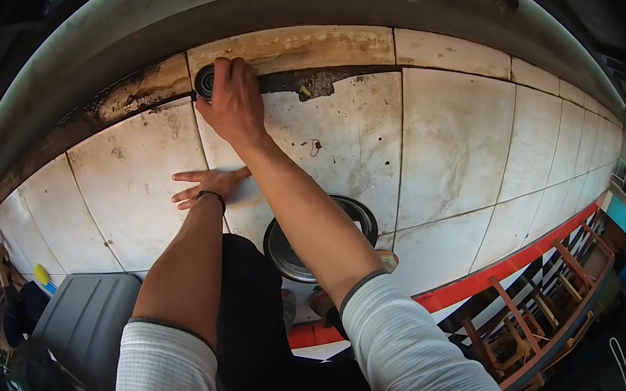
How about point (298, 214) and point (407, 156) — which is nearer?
point (298, 214)

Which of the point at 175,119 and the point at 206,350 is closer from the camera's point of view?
the point at 206,350

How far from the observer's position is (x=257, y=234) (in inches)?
20.87

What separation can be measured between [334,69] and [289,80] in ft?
0.28

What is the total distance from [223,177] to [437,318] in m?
1.17

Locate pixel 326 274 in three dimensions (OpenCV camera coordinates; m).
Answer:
(0.016, 0.094, 0.272)

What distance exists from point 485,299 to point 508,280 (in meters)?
0.61

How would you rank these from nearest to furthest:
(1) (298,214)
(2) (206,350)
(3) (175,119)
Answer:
(2) (206,350) < (1) (298,214) < (3) (175,119)

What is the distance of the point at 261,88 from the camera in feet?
1.29

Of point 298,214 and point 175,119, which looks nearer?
point 298,214

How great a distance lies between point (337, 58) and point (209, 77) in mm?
234

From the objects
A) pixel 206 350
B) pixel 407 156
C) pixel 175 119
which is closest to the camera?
pixel 206 350

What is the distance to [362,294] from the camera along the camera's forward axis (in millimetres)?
233

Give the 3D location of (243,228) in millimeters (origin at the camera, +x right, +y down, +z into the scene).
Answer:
(-158, 74, 519)

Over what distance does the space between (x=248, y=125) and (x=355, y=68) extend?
0.24 metres

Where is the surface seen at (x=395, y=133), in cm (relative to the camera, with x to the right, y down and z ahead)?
(17.0, -13.0, 46.3)

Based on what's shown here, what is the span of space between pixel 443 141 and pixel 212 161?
51.2cm

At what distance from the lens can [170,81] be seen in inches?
14.17

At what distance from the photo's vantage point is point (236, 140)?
317 mm

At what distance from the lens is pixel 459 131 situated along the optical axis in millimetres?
479

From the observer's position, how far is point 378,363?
0.19m

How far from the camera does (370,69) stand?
1.336ft

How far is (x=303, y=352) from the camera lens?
611 mm
